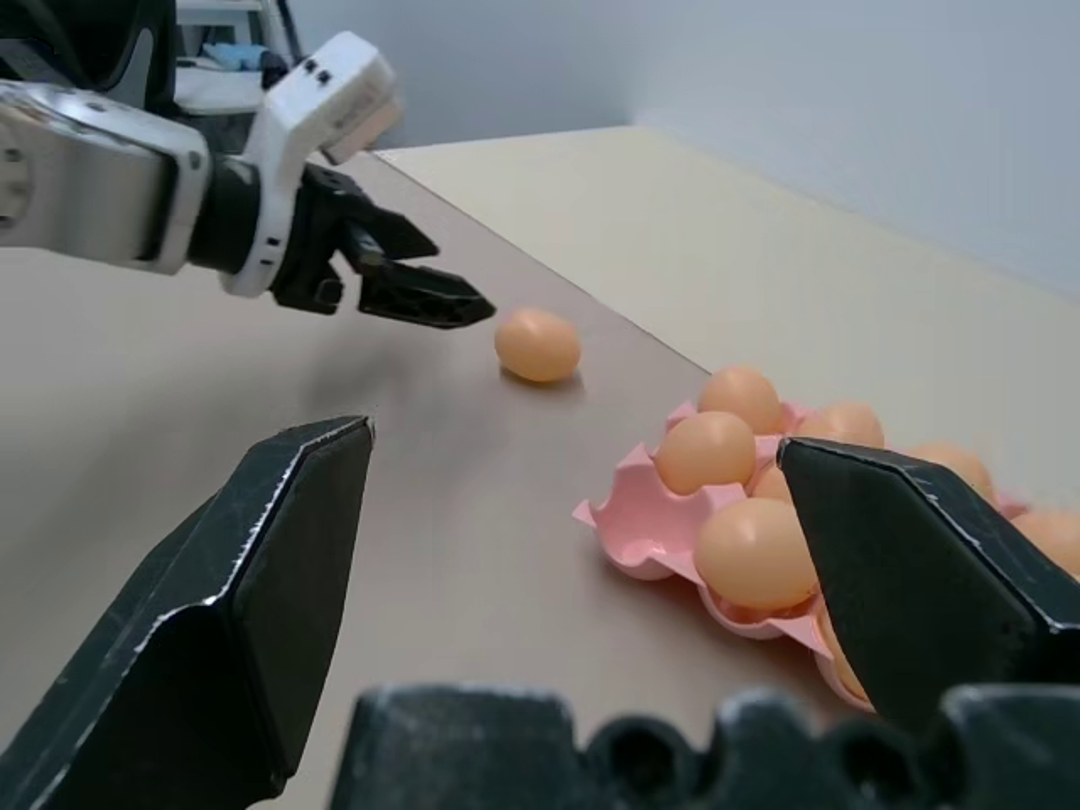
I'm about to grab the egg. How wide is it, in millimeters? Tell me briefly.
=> Probably around 49 millimetres.
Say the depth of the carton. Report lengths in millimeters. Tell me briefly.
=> Close to 279 millimetres.
